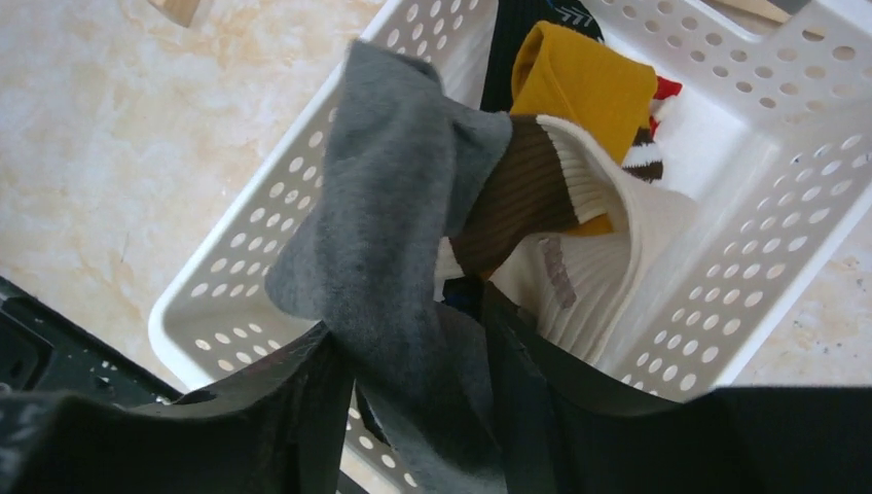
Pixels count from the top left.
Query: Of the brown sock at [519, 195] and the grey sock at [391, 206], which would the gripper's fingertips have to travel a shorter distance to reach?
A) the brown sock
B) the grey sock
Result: B
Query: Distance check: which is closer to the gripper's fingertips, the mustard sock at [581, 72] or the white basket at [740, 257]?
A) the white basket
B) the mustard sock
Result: B
